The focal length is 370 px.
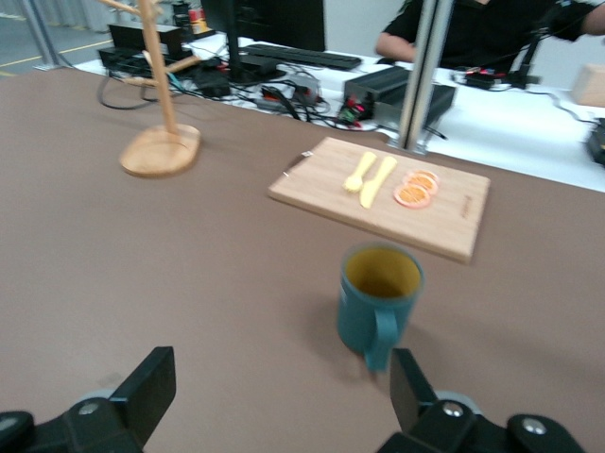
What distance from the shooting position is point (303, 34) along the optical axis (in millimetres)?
1049

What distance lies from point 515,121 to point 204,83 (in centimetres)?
84.9

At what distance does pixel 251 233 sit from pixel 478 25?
53.87 inches

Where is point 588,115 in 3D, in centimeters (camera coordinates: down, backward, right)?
(-31.3, -98.8, 77.0)

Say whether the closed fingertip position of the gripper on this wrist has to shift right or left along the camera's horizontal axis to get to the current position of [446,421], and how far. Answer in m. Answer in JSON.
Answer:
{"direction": "right", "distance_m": 0.049}

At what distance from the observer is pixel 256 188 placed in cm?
65.2

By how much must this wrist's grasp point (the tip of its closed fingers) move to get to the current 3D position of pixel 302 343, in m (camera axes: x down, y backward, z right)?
(0.065, -0.245, 0.008)

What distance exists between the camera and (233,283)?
18.72 inches

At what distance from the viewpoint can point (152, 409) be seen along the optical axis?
0.422ft

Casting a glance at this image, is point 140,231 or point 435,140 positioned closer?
point 140,231

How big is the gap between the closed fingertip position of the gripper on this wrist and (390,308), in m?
0.195

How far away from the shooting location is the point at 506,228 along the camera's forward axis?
1.896 ft

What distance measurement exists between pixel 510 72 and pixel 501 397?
3.826ft

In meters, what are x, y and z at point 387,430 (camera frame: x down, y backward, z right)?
(0.187, -0.339, 0.076)

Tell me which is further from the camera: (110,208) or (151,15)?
(151,15)

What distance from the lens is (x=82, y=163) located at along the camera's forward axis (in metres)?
0.704

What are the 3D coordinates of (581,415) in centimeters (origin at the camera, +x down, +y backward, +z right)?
(18.0, -35.4, 26.8)

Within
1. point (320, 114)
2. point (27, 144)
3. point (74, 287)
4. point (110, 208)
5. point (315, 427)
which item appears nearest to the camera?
point (315, 427)

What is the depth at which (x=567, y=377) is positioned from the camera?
384 mm

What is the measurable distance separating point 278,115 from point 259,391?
0.703 m

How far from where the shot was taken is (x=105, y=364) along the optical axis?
1.254ft

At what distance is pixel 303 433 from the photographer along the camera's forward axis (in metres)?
0.335

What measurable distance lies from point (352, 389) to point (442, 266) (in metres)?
0.229

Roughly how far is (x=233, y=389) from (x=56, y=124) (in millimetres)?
808

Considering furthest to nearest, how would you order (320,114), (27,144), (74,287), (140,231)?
(320,114) → (27,144) → (140,231) → (74,287)

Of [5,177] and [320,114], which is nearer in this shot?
[5,177]

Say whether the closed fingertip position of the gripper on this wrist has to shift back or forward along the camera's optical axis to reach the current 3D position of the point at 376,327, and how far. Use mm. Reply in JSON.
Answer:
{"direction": "forward", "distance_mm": 186}
